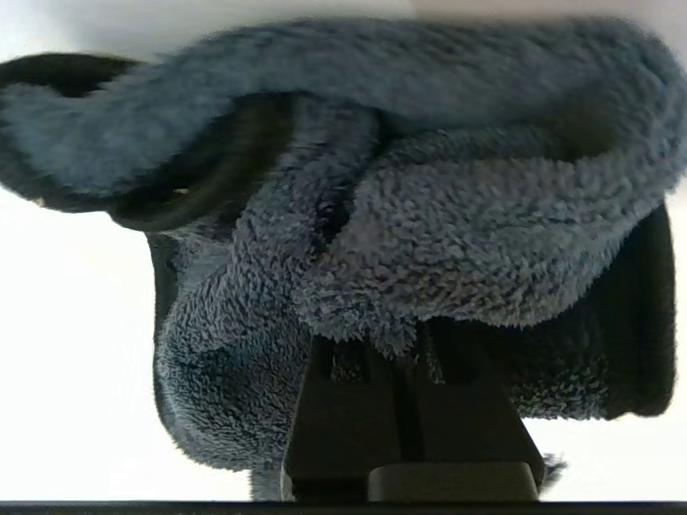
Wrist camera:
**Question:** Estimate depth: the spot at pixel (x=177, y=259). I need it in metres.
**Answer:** 0.117

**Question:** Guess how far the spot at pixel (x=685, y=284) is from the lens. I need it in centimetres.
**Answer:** 13.1

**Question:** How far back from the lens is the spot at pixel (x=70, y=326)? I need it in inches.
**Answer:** 6.2

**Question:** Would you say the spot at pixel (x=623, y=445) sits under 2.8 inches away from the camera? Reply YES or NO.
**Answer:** NO

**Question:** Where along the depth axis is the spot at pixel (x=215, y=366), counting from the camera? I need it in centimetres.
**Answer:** 11.5

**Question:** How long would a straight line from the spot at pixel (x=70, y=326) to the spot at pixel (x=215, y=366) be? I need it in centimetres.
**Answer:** 7.6

